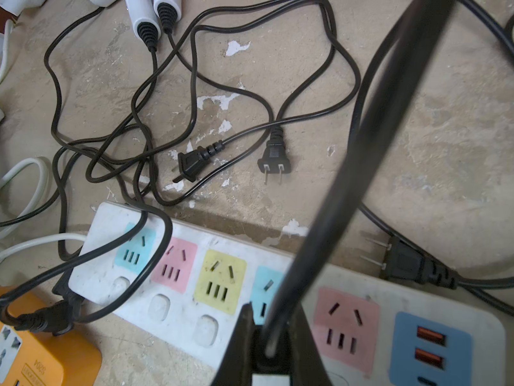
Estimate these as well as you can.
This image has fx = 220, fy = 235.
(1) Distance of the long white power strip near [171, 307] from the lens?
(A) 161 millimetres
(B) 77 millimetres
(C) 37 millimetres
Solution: (A)
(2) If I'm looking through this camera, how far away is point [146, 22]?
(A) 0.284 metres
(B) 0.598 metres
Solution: (A)
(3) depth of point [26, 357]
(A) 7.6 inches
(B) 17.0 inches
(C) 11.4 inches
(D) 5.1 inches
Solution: (A)
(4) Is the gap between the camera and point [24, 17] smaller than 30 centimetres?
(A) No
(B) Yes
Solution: (A)
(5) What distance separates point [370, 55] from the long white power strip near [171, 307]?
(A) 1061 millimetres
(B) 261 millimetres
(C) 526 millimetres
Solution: (B)
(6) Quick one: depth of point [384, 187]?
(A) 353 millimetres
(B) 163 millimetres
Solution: (B)
